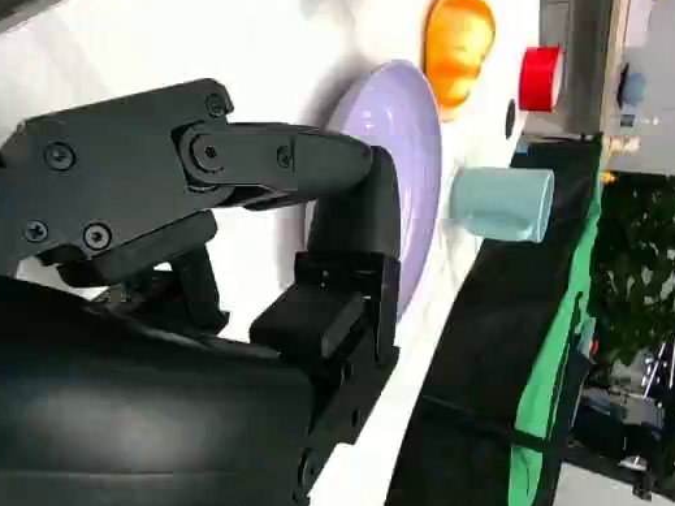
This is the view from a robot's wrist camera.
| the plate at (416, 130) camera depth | 40.7 cm |
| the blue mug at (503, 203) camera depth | 53.0 cm |
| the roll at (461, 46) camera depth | 41.1 cm |
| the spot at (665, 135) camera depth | 224.6 cm |
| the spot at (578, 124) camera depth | 212.3 cm |
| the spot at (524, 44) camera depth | 74.8 cm |
